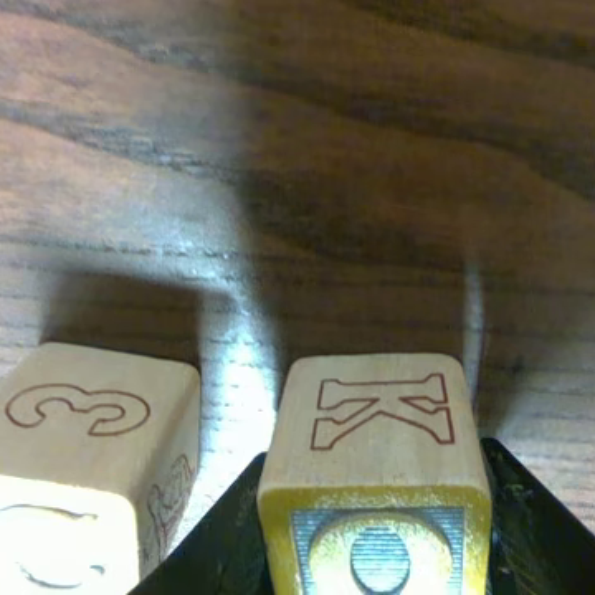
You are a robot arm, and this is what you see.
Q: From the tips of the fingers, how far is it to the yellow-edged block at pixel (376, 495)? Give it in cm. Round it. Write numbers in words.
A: Three centimetres
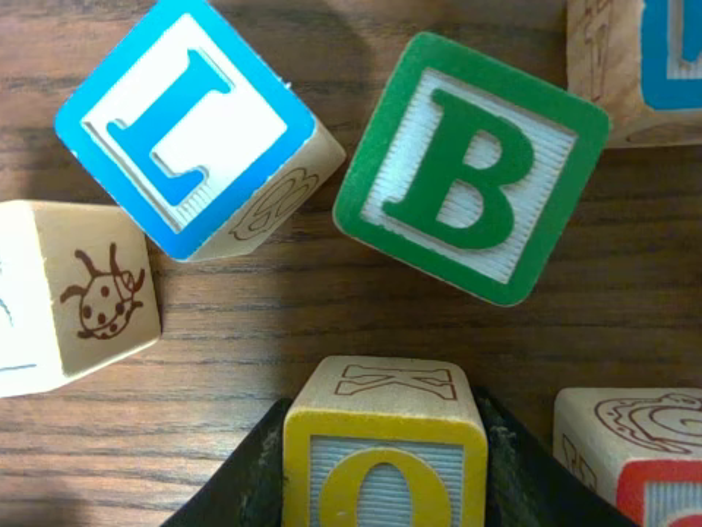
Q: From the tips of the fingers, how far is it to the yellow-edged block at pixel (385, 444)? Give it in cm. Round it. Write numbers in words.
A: Three centimetres
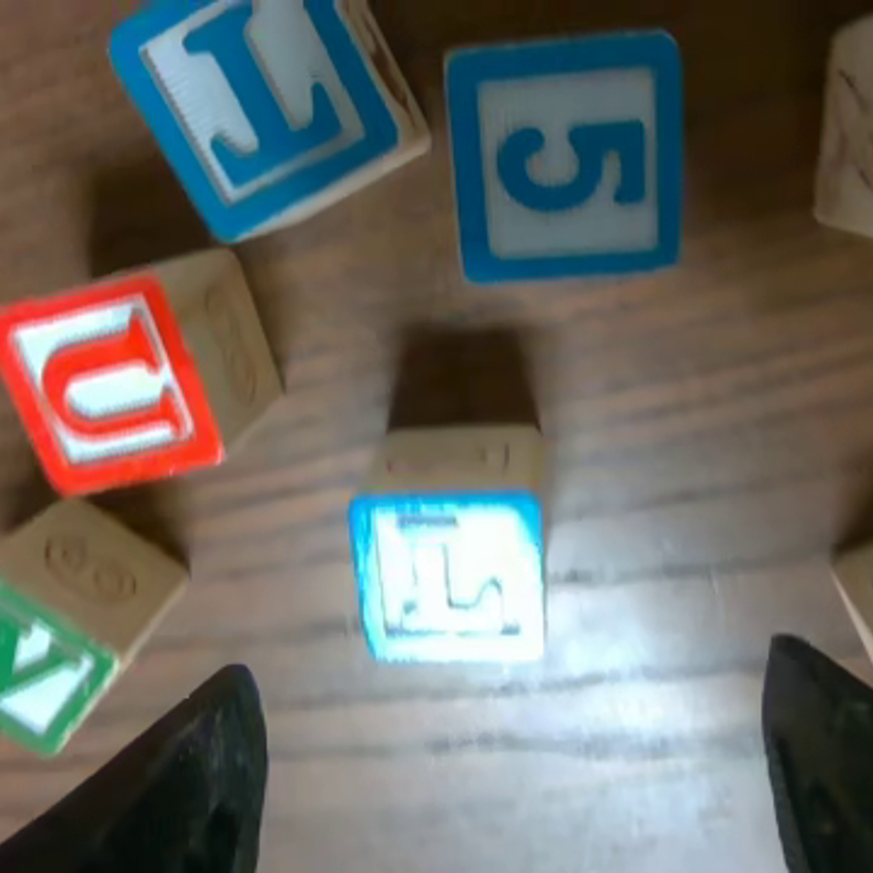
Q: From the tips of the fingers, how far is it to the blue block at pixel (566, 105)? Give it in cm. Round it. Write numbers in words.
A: Eight centimetres
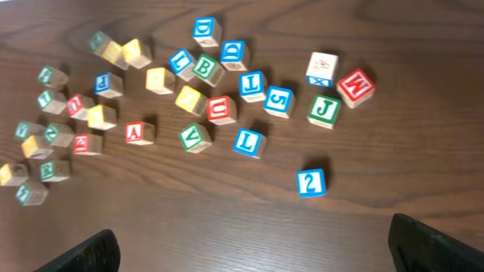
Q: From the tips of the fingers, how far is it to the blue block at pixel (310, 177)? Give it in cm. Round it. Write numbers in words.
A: Twenty-two centimetres
